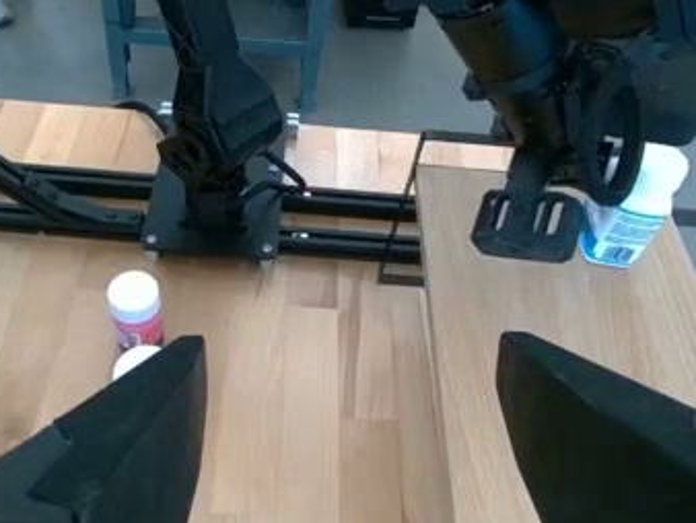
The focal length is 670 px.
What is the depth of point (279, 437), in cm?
52.0
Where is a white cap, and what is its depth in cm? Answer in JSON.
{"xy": [132, 287], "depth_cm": 50.5}
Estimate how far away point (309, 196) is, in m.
0.666
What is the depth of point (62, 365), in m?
0.546
